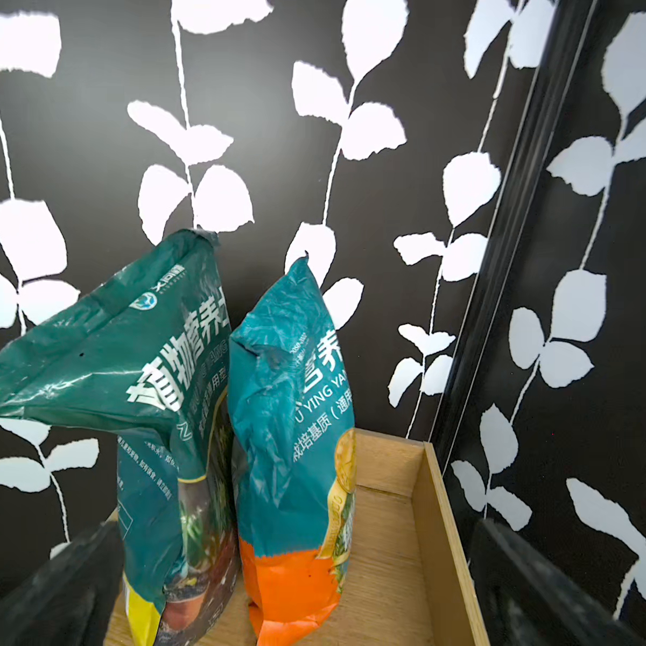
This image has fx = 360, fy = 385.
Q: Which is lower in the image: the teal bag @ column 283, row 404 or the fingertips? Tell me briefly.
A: The fingertips are lower in the image.
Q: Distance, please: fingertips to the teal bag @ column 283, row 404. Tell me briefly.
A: Something like 0.151m.
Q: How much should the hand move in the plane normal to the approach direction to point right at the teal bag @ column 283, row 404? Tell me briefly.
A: Go 0.007m to the left and 0.062m down.
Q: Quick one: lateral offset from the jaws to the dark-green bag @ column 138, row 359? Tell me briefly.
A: From here, 0.091m to the left.
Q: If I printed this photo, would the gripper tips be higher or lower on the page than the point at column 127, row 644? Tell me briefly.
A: In the photo, the gripper tips appear higher than the point at column 127, row 644.
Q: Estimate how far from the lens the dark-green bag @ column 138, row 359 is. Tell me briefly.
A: That's 0.211m.
